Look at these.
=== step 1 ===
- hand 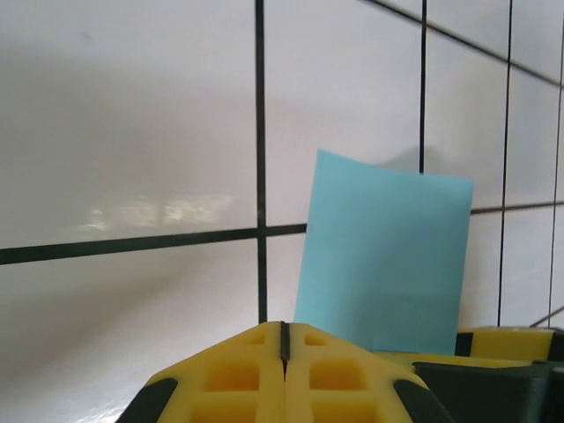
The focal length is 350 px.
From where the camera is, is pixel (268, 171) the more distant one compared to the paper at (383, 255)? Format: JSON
{"result": false}
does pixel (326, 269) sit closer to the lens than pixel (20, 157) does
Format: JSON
{"result": false}
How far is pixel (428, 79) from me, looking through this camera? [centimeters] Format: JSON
{"result_cm": 18}
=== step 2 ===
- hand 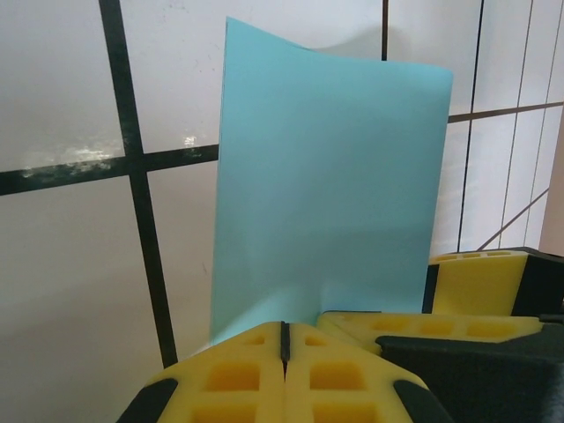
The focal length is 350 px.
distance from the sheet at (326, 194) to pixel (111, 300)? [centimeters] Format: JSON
{"result_cm": 7}
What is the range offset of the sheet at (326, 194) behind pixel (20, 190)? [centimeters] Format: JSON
{"result_cm": 6}
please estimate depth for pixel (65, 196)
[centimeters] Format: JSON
{"result_cm": 7}
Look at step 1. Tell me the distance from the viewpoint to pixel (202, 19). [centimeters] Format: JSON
{"result_cm": 11}
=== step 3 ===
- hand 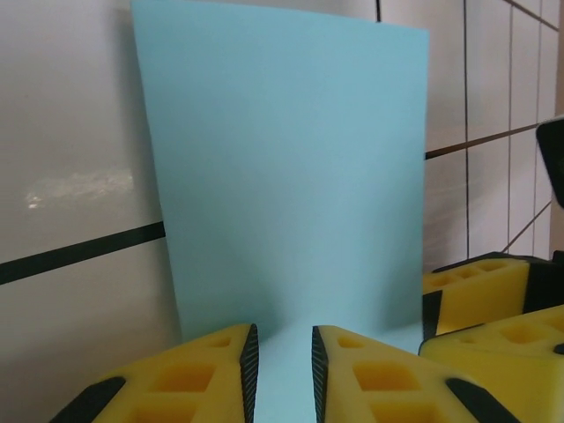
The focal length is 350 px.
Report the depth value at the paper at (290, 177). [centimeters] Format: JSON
{"result_cm": 10}
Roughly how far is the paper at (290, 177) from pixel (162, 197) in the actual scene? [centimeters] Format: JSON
{"result_cm": 4}
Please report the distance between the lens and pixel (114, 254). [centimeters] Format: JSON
{"result_cm": 8}
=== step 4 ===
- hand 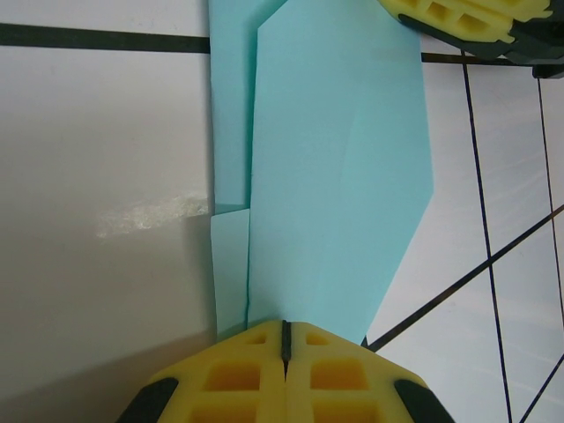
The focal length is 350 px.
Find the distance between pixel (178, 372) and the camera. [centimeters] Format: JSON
{"result_cm": 7}
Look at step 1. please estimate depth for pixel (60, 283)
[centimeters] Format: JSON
{"result_cm": 9}
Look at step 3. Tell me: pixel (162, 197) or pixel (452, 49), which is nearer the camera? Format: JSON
{"result": "pixel (162, 197)"}
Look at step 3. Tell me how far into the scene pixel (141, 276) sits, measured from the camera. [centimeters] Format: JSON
{"result_cm": 8}
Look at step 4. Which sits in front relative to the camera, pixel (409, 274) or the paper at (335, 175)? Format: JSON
{"result": "paper at (335, 175)"}
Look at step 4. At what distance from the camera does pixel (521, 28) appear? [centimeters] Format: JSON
{"result_cm": 11}
